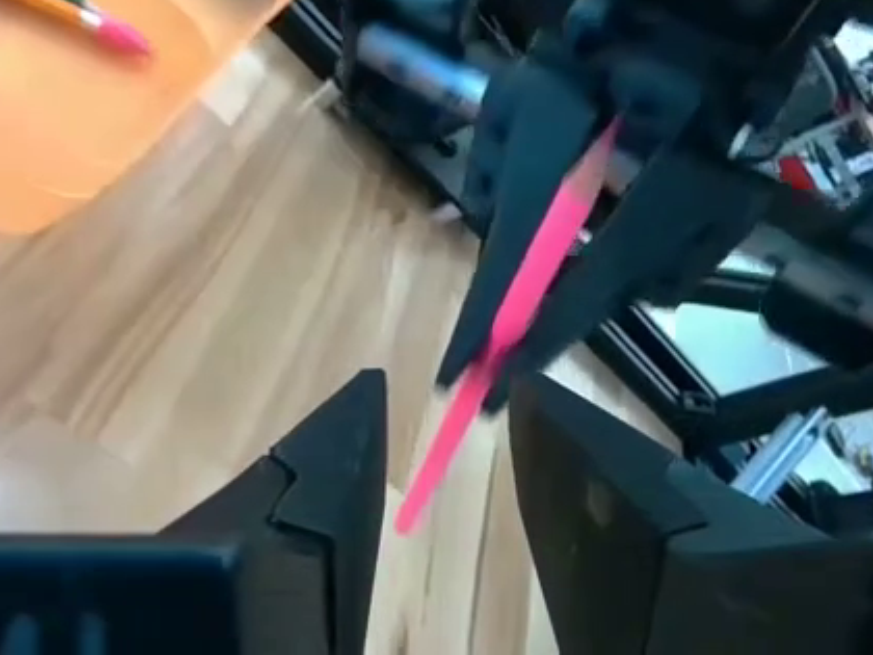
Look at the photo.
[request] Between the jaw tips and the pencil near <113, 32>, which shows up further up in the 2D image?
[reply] In the 2D image, the pencil near <113, 32> appears further up.
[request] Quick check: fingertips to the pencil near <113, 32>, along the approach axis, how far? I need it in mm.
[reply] The pencil near <113, 32>: 226 millimetres.
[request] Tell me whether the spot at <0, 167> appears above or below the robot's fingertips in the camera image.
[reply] In the camera image, the spot at <0, 167> is above the robot's fingertips.
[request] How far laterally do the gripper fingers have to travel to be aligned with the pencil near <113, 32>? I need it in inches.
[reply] Roughly 5 inches left.
